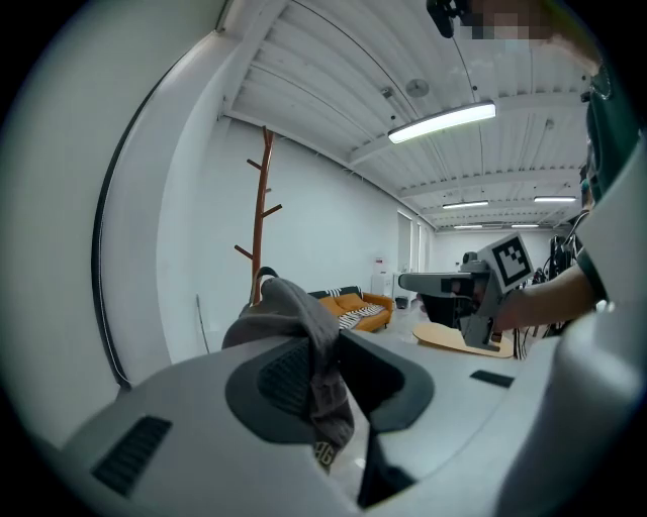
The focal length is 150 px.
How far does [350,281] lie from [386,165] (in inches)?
84.44

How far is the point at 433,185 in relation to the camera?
260.7 cm

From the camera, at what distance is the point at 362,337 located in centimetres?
9.4

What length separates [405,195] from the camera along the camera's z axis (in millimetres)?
3101

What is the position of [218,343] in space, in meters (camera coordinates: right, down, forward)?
(-1.110, 0.889, 1.285)

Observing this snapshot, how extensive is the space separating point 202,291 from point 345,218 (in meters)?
2.107

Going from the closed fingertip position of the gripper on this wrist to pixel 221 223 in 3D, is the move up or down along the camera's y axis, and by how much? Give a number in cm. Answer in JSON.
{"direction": "up", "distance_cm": 40.1}

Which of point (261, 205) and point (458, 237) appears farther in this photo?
point (458, 237)

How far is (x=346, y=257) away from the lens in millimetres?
2415

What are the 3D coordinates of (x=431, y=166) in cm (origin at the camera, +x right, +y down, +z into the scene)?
(184.8, -162.7, 209.3)

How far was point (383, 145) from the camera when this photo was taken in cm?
167.3

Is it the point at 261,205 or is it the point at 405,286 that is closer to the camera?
the point at 405,286

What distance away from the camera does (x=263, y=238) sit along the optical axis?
159.2 centimetres

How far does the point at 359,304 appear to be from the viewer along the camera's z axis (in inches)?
86.55

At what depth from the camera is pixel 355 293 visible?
8.005 ft

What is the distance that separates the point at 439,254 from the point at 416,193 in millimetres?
2939

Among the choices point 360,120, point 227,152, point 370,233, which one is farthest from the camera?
point 370,233

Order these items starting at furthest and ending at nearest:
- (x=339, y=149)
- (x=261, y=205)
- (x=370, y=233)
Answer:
(x=370, y=233)
(x=339, y=149)
(x=261, y=205)

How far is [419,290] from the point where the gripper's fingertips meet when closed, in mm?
170

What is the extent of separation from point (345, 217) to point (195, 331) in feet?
8.012

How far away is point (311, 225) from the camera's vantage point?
6.499ft

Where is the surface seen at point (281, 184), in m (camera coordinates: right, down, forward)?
(-0.518, -0.897, 1.674)

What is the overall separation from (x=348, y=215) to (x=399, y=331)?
2006 mm

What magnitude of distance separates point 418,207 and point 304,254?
385.4 cm

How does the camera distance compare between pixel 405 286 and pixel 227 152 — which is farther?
pixel 227 152

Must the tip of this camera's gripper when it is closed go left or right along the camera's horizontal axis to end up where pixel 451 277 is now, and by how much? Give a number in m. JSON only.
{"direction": "right", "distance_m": 0.171}

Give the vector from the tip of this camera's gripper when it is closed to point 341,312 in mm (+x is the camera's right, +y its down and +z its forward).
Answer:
(202, 641, 1796)
